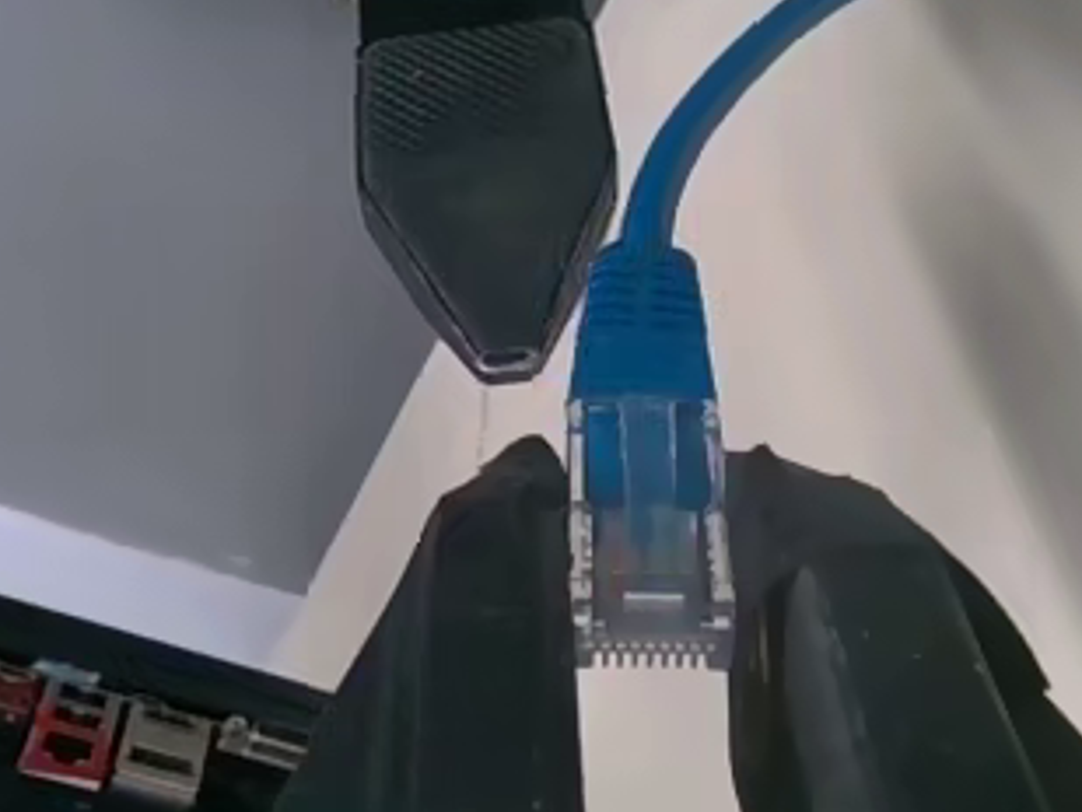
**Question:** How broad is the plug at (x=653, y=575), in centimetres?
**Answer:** ~1.1 centimetres.

